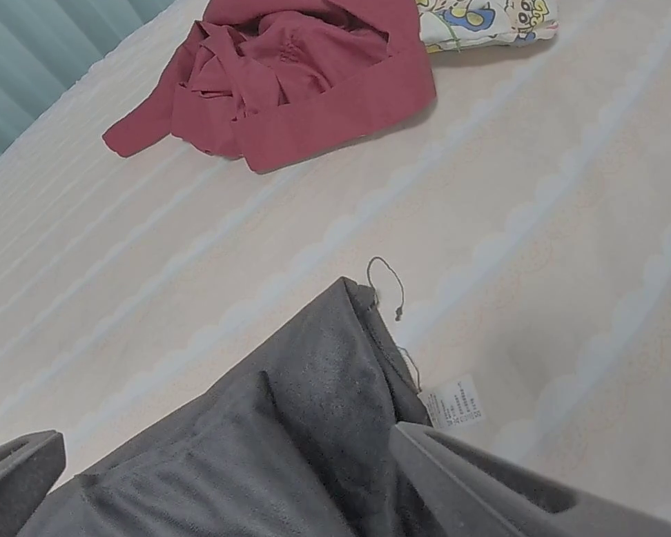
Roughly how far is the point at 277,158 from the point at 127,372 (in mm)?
198

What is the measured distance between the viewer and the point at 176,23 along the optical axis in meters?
0.68

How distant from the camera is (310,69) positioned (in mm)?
300

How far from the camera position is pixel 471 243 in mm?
205

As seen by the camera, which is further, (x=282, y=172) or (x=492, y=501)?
(x=282, y=172)

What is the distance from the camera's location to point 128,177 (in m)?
0.36

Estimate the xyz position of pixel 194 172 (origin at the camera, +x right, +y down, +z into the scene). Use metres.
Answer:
(-0.132, -0.093, 0.318)

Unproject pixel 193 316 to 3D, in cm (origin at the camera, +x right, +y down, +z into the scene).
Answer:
(-9.5, 3.4, 23.0)

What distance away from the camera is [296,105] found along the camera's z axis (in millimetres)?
237

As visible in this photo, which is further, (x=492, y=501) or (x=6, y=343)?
(x=6, y=343)

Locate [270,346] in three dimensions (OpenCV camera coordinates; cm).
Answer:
(-3.2, 4.1, 18.4)

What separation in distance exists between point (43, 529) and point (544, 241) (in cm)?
34.4

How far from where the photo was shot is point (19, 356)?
0.26m

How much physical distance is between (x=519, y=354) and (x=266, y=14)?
0.36 m

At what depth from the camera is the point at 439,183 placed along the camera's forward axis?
0.756ft

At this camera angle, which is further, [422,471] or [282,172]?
[282,172]

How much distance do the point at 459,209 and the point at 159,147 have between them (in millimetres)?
337

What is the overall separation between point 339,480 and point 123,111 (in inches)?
23.98

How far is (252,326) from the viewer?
214mm

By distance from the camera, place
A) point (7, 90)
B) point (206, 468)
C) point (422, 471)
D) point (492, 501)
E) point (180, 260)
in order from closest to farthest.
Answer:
point (492, 501) → point (422, 471) → point (206, 468) → point (180, 260) → point (7, 90)

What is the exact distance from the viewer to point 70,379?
228 millimetres

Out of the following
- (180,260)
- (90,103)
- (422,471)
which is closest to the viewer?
(422,471)

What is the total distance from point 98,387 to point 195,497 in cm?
14.1
